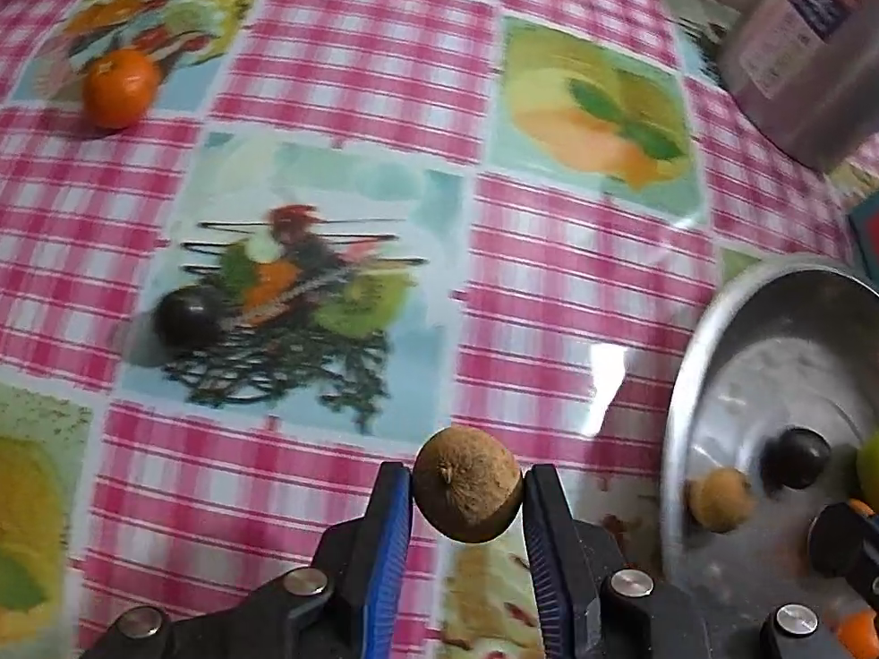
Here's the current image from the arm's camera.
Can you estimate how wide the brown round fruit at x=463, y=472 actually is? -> About 2.6 cm
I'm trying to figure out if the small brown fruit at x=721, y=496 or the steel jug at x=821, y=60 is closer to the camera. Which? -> The small brown fruit
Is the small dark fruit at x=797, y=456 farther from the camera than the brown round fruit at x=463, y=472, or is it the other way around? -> The small dark fruit
